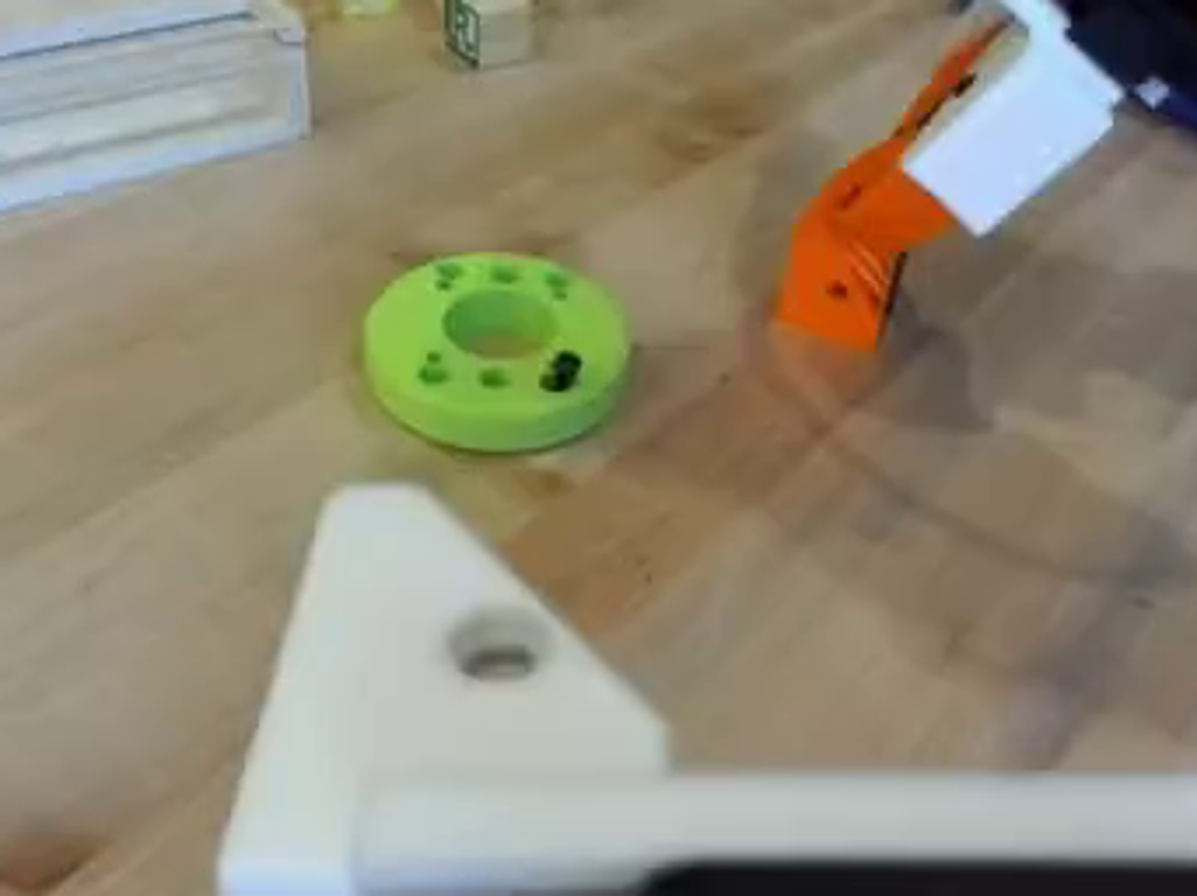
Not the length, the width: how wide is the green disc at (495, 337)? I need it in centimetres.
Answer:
About 8.5 centimetres
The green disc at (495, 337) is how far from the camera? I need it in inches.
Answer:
About 17.6 inches
